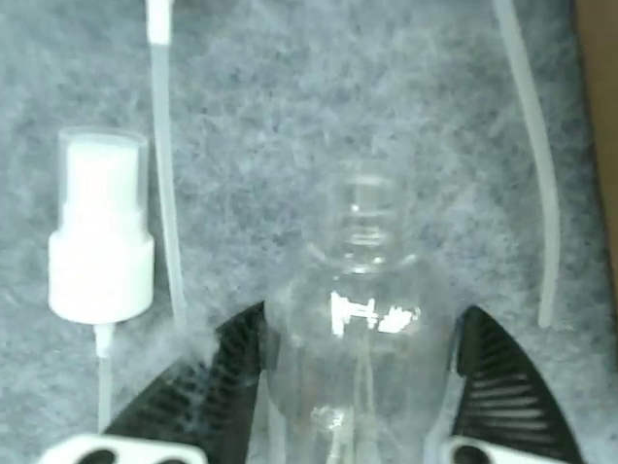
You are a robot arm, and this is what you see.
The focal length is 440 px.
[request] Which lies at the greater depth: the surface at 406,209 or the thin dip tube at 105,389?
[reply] thin dip tube at 105,389
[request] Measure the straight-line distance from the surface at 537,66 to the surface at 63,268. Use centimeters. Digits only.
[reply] 11.4
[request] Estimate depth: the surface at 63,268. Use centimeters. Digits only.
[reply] 9.9
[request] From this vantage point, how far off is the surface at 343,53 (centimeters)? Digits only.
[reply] 9.7
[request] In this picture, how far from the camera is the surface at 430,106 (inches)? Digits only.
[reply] 3.9
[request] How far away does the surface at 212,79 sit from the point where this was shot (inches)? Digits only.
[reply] 3.9
